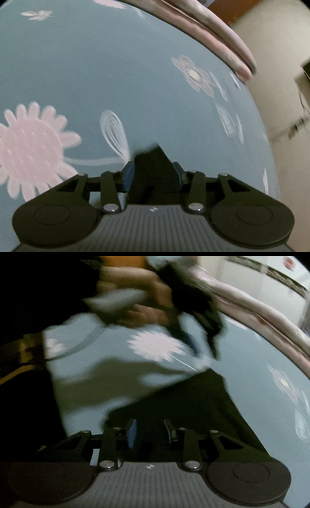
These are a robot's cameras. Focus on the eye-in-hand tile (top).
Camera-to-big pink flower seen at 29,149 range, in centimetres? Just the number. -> 13.7
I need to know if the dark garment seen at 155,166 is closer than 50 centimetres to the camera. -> Yes.
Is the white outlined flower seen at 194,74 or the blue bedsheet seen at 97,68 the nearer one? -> blue bedsheet
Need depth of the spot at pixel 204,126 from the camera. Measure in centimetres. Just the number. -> 35.4
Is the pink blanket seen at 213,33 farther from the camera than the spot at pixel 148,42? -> Yes.
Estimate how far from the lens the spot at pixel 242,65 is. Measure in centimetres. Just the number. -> 77.5
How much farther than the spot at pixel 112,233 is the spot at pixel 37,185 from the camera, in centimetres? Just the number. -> 8.4
